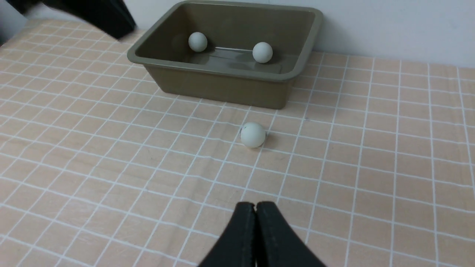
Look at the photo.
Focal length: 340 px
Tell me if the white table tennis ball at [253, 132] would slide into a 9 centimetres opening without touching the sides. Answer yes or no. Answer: Yes
